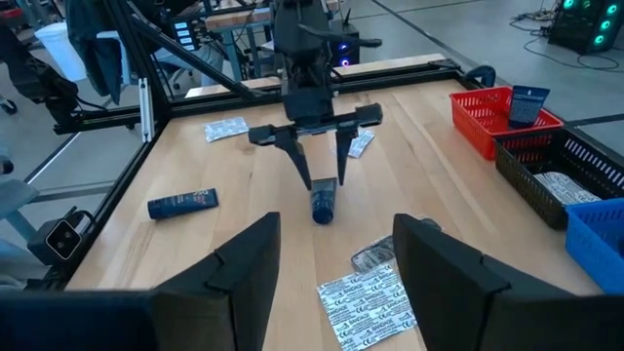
the blue bin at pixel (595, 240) alignment move from the gripper axis: 0.27 m to the right and 0.12 m down
